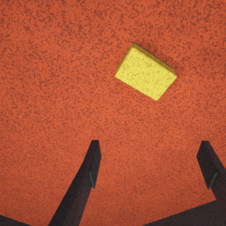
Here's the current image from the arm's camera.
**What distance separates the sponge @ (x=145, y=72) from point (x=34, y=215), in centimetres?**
83.2

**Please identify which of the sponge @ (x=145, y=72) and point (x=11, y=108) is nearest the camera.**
sponge @ (x=145, y=72)

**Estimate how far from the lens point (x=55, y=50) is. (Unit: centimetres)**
34.3

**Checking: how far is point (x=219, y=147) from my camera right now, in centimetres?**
43.9

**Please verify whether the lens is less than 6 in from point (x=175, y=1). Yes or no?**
no

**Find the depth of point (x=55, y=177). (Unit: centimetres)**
60.6

